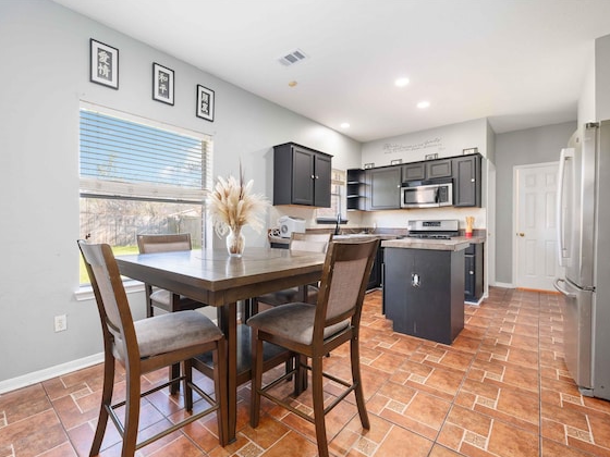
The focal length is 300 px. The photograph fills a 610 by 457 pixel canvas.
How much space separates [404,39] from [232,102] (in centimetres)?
193

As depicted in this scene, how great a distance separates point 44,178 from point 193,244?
1.46m

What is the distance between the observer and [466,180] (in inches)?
187

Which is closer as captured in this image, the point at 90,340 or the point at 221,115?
the point at 90,340

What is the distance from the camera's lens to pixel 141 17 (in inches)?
93.3

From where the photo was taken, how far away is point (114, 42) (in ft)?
8.20

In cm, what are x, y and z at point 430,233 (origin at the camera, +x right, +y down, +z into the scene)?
(212, 8, 524)

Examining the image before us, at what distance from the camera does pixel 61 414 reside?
1680mm

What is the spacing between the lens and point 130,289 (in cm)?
263

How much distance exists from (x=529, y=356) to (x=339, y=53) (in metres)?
3.18

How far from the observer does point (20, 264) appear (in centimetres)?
201

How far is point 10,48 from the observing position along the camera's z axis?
196 cm

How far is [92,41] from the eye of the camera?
92.6 inches

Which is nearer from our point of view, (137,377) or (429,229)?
(137,377)

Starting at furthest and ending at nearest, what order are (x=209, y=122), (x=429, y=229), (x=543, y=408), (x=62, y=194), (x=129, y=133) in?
(x=429, y=229)
(x=209, y=122)
(x=129, y=133)
(x=62, y=194)
(x=543, y=408)

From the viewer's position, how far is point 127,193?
2.65 meters

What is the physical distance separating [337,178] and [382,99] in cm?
178

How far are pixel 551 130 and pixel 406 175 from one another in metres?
2.39

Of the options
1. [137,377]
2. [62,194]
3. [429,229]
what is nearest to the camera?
[137,377]

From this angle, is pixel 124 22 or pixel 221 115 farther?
pixel 221 115

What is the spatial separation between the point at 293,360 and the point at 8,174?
2329 mm

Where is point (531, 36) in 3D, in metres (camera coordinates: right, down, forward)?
(1.99, -1.70, 2.78)

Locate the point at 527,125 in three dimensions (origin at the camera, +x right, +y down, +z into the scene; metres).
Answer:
(3.68, -1.71, 5.21)
